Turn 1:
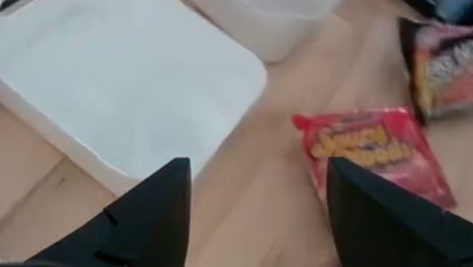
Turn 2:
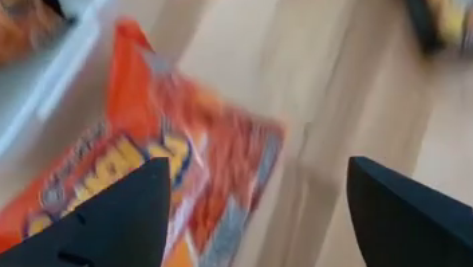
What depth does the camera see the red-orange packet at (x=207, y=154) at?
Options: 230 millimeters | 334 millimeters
230 millimeters
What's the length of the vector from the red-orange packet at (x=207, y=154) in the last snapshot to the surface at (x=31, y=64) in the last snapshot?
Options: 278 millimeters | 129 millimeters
129 millimeters
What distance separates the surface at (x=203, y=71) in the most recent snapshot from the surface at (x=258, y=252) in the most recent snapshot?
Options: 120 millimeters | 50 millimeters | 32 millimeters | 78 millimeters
120 millimeters
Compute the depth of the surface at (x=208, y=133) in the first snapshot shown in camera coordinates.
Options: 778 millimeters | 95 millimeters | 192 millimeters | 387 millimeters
387 millimeters
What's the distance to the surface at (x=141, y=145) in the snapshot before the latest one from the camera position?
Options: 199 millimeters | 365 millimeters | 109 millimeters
365 millimeters
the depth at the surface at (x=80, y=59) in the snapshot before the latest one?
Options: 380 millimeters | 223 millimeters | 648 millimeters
380 millimeters
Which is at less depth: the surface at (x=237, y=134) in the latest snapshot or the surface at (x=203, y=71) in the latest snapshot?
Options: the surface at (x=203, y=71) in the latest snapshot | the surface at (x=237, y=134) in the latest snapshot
the surface at (x=237, y=134) in the latest snapshot
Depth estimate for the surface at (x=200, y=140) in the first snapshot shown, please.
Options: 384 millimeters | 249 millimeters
384 millimeters
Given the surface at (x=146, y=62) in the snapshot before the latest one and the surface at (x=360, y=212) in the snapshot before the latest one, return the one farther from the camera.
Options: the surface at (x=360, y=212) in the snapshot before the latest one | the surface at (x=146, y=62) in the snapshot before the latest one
the surface at (x=146, y=62) in the snapshot before the latest one
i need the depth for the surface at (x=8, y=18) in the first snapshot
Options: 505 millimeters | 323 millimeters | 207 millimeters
323 millimeters
